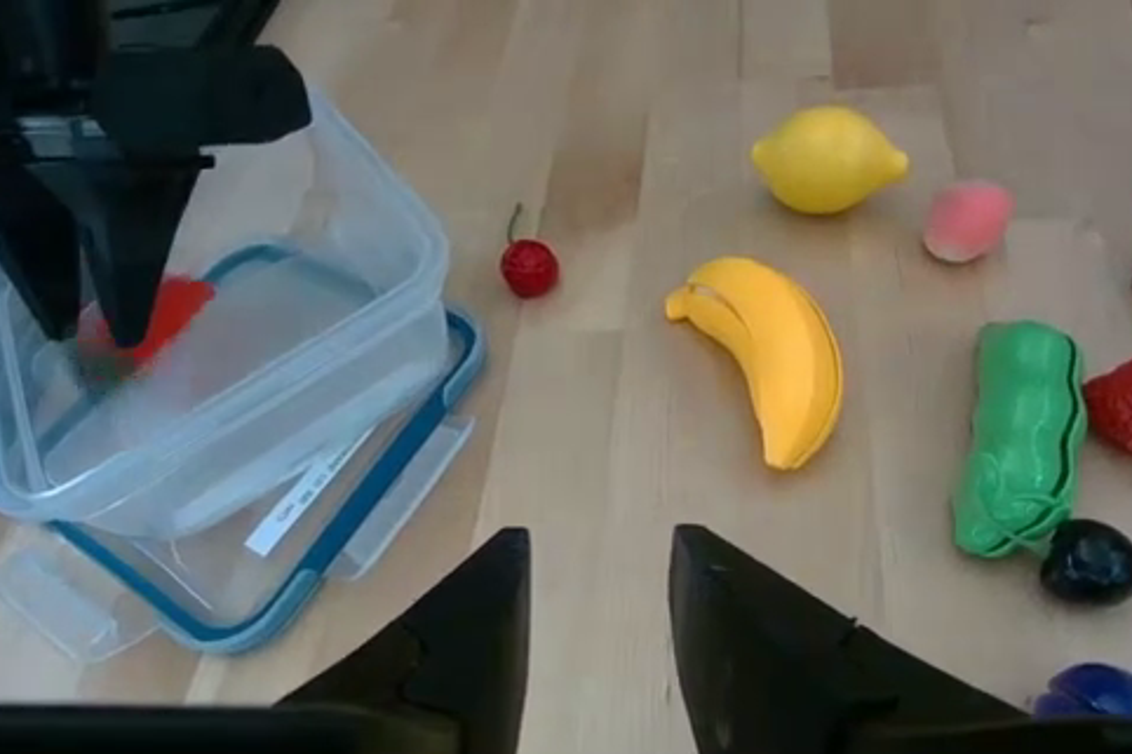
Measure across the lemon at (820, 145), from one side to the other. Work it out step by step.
True size ≈ 4.5 cm
Edge pixels: (801, 111), (855, 205)
Apparent size = sqrt((855 - 801)^2 + (205 - 111)^2) = 108 px
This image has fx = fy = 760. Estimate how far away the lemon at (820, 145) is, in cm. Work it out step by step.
Distance = focal length * true size / apparent size = 760 * 4.5 / 108 = 31.7 cm
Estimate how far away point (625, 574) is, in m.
0.26
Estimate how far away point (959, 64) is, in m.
0.38
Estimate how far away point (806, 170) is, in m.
0.32
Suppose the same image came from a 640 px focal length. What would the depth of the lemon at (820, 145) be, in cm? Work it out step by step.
Distance = focal length * true size / apparent size = 640 * 4.5 / 108 = 26.7 cm
